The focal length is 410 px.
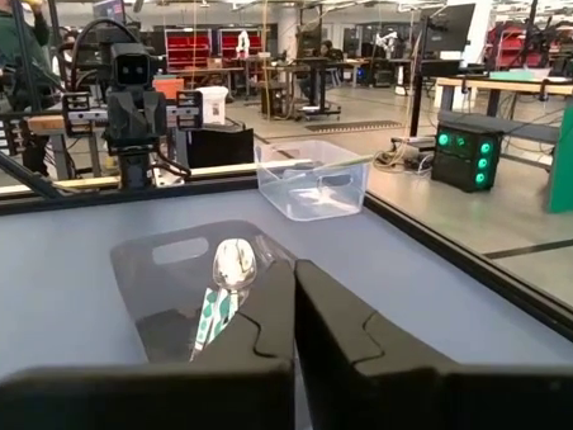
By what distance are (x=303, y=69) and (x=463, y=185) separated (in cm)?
253.8

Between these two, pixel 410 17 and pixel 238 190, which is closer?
pixel 238 190

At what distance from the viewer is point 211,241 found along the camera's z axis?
40.2 cm

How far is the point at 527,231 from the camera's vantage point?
111.62 inches

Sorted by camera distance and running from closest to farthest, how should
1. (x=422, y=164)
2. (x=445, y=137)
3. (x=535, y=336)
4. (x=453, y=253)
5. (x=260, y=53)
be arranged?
1. (x=535, y=336)
2. (x=453, y=253)
3. (x=445, y=137)
4. (x=422, y=164)
5. (x=260, y=53)

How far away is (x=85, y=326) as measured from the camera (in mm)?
375

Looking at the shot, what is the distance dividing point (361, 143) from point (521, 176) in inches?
63.08

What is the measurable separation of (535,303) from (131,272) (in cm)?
37.9

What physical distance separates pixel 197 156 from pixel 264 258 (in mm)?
2422

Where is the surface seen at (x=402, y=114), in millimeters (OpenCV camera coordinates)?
(1410, -1233, 5198)

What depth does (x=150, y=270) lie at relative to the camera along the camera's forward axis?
14.71 inches

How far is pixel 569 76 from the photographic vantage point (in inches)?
131.41

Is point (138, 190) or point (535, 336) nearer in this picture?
point (535, 336)

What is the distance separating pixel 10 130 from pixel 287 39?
364.2 centimetres

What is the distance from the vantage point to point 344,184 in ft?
2.068

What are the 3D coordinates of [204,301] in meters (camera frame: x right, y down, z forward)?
(-0.076, 0.080, 0.375)

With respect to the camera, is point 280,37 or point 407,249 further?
point 280,37

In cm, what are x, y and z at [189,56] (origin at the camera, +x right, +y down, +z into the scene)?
(-111.3, -181.4, 459.5)

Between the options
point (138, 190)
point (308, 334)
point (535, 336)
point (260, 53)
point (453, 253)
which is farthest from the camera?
point (260, 53)

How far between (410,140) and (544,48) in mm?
1288

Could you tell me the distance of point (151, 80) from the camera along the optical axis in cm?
54.7

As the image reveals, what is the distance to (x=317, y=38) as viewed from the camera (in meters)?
5.014

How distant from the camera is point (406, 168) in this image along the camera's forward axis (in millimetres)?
4139
